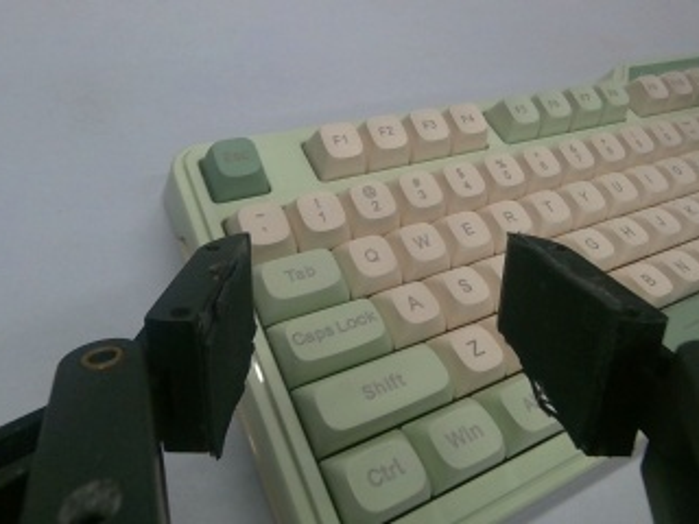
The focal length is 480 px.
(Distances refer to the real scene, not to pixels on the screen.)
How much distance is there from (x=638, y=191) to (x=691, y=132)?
2.20 inches

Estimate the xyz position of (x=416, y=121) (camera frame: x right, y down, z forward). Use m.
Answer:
(0.025, -0.053, 0.179)

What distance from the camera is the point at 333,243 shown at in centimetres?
14.8

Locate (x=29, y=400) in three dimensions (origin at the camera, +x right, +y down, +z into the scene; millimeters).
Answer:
(-92, 40, 132)

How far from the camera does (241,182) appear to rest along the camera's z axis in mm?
149

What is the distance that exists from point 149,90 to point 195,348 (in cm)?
19.6

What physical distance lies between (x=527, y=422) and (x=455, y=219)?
6.8cm

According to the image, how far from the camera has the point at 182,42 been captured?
0.828 ft

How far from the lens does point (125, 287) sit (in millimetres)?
159

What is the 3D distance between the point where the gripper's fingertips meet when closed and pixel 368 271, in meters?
0.030

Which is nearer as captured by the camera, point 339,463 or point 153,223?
point 339,463

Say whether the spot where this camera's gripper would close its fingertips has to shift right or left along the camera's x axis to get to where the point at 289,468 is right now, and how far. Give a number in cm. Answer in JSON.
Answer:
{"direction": "left", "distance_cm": 2.0}

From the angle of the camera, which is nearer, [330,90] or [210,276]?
[210,276]

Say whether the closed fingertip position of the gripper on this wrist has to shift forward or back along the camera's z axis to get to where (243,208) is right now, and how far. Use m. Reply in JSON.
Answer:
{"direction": "forward", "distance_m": 0.029}

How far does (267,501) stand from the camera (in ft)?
0.409

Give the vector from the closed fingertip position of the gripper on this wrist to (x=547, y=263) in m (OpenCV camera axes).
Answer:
(0.031, -0.002, -0.024)

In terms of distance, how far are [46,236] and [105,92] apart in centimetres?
8.7

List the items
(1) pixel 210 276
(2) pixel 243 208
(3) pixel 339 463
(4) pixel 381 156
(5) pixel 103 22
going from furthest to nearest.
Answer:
1. (5) pixel 103 22
2. (4) pixel 381 156
3. (2) pixel 243 208
4. (3) pixel 339 463
5. (1) pixel 210 276

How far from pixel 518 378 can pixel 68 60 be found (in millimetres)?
244

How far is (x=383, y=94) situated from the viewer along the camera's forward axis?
257mm

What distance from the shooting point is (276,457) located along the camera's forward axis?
114mm

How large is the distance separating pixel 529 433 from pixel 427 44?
0.253 meters

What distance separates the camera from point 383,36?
296mm

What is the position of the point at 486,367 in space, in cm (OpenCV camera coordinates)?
(3.7, 2.9, 13.0)

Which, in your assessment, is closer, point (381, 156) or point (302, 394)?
point (302, 394)

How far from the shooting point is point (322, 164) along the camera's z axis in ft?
0.539

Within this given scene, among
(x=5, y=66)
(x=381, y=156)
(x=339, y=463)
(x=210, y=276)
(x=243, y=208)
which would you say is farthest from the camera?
(x=5, y=66)
